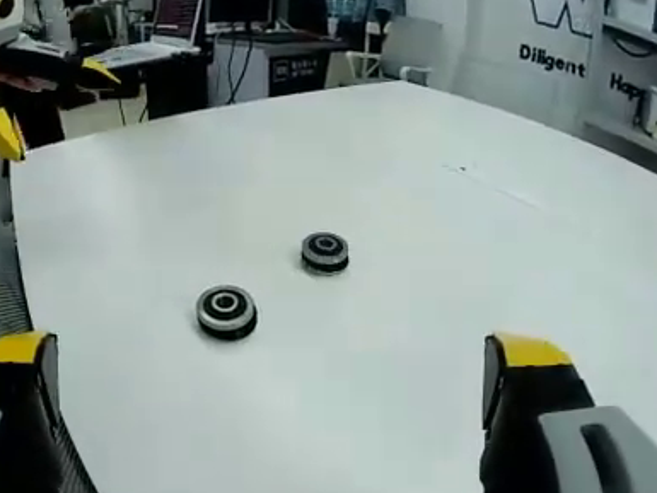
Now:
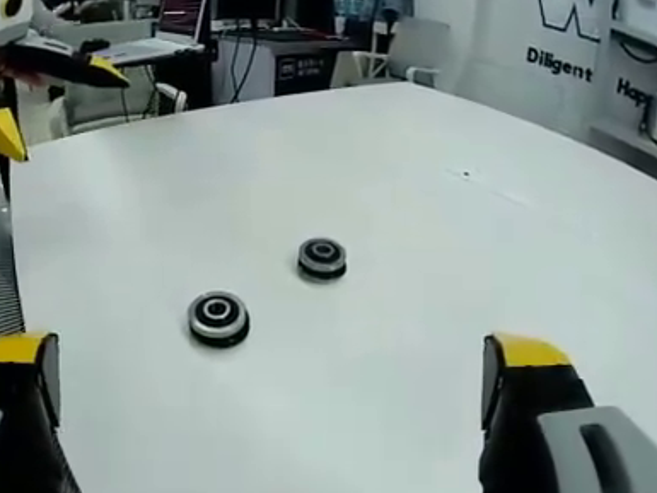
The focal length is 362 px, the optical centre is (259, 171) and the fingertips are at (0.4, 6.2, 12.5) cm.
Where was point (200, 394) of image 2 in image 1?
[208, 388]
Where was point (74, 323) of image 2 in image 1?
[78, 321]
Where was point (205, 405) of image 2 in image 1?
[215, 396]
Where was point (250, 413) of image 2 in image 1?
[259, 403]
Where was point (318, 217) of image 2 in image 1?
[317, 213]
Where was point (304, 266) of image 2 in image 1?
[308, 260]
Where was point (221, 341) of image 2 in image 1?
[229, 333]
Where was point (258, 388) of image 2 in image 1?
[264, 382]
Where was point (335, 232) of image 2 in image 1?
[336, 228]
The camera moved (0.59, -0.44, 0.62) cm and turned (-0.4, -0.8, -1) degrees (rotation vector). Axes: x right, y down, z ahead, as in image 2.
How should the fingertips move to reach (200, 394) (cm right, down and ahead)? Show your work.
Match in image 1: (208, 388)
Lens distortion: too large to triangulate
Depth by eye ≈ 19.3 cm
Right of the camera ≈ -3.7 cm
Down from the camera ≈ 14.0 cm
Offset = (right, down, depth) - fingertips = (-3.7, 14.0, 19.3) - (0.4, 6.2, 12.5) = (-4.1, 7.8, 6.8) cm
Between the fingers? no
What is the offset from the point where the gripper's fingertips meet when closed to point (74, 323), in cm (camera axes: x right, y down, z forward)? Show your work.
Match in image 1: (78, 321)
Lens distortion: too large to triangulate
Depth by eye ≈ 23.4 cm
Right of the camera ≈ -14.2 cm
Down from the camera ≈ 11.7 cm
Offset = (right, down, depth) - fingertips = (-14.2, 11.7, 23.4) - (0.4, 6.2, 12.5) = (-14.6, 5.5, 10.9) cm
Between the fingers? no
